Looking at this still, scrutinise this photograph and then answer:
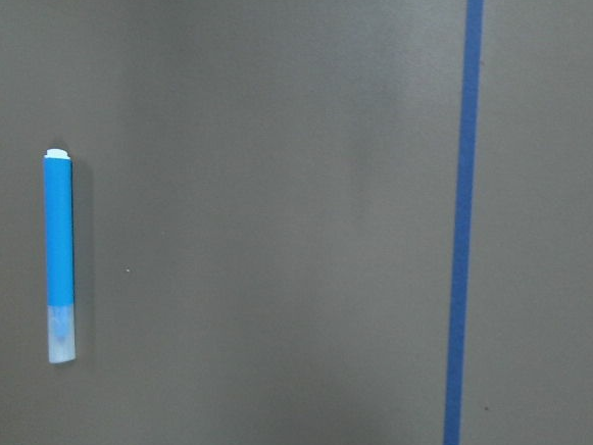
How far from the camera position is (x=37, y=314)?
31.2 centimetres

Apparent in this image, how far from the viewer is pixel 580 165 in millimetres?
288

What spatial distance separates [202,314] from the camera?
0.305 metres

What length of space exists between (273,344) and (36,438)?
6.69 inches

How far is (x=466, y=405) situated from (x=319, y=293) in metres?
0.117

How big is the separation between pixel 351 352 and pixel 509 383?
0.331 ft

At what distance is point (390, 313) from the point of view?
29.6cm

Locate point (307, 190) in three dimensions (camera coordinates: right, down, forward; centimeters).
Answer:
(0.7, -2.0, 30.0)

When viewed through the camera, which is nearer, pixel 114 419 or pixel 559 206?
pixel 559 206

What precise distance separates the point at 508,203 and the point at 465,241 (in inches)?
1.39

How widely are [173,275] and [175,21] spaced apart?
16.3 cm

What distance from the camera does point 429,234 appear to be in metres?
0.294

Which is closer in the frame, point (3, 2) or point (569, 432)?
point (569, 432)

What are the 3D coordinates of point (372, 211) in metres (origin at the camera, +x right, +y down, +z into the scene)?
(0.048, -0.007, 0.297)

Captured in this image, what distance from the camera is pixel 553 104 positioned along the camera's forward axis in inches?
11.36

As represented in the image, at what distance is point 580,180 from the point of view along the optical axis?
0.288m

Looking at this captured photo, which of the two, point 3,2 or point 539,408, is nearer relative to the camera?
point 539,408

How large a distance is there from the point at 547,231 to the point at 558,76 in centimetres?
9.6

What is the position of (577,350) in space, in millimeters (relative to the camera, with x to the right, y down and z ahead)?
(175, 80, 288)

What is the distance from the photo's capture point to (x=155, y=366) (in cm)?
30.7

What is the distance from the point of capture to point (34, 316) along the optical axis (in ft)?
1.025
